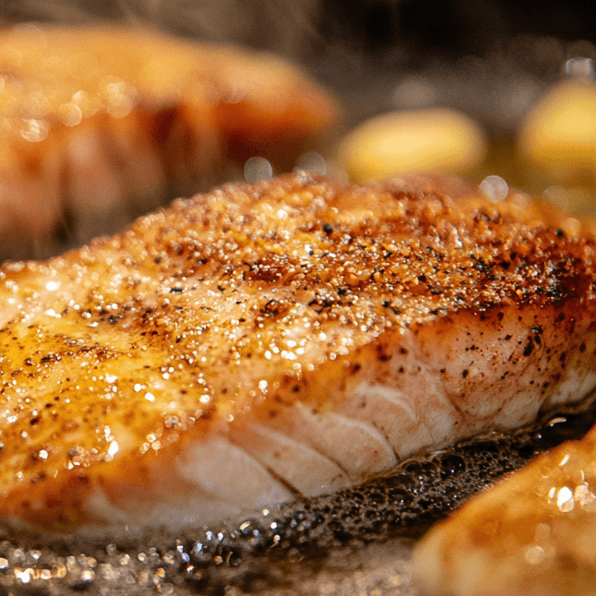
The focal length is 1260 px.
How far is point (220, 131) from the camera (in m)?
0.218
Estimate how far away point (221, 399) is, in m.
0.151
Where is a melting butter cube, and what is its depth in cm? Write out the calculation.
Position in the image: (412, 145)
Edge pixels: (339, 150), (484, 139)
Size in pixels = sqrt((484 - 339)^2 + (150 - 139)^2) = 145 px
Actual size: about 2.5 cm
Depth = focal length * actual size / size in pixels = 1260 * 2.5 / 145 = 21.7 cm
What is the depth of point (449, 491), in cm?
15.6
